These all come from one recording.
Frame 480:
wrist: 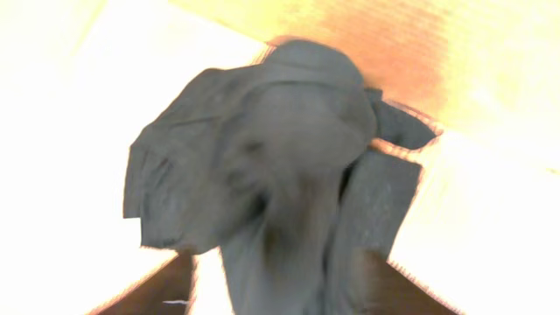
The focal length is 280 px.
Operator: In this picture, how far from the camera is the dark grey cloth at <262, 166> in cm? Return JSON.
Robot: {"estimate_cm": 29.7}
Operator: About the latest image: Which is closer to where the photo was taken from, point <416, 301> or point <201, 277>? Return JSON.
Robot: {"estimate": "point <416, 301>"}
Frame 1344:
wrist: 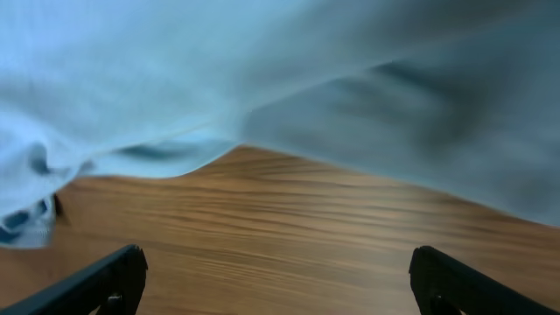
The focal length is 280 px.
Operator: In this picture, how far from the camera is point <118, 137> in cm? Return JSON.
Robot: {"estimate_cm": 19.6}
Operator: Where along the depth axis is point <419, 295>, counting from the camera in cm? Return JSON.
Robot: {"estimate_cm": 9.0}
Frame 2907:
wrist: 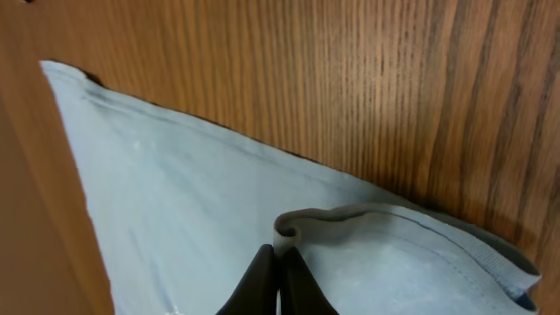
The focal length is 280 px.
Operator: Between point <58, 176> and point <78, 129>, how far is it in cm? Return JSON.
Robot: {"estimate_cm": 13.7}
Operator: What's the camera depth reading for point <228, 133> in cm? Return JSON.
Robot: {"estimate_cm": 19.1}
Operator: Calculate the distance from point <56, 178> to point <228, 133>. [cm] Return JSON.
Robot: {"estimate_cm": 34.2}
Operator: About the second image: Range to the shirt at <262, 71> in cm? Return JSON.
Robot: {"estimate_cm": 13.3}
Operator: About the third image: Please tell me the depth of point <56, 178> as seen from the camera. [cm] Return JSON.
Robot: {"estimate_cm": 39.0}
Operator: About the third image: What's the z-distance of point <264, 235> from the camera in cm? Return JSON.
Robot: {"estimate_cm": 20.8}
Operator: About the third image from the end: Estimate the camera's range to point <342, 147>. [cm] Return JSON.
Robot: {"estimate_cm": 28.3}
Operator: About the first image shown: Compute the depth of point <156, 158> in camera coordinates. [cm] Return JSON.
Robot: {"estimate_cm": 33.0}
